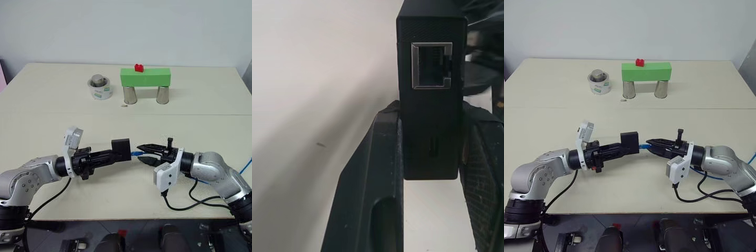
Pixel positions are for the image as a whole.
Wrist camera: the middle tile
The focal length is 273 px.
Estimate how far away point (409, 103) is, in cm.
8.7
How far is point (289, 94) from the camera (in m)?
0.213
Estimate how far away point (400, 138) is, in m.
0.079
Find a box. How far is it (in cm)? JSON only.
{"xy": [429, 87], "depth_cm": 8.6}
